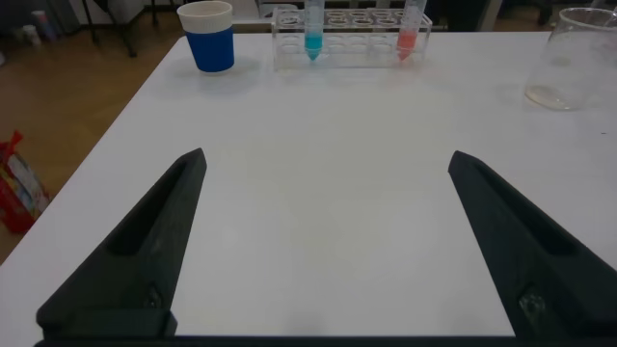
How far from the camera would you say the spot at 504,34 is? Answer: around 61.6 cm
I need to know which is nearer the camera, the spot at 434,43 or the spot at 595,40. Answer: the spot at 595,40
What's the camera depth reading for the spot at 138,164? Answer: around 33.8 cm
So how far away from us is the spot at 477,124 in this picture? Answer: around 39.1 cm
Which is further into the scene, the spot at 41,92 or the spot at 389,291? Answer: the spot at 41,92
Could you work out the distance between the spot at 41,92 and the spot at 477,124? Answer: around 241.6 cm
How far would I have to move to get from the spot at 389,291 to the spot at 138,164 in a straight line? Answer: around 28.4 cm
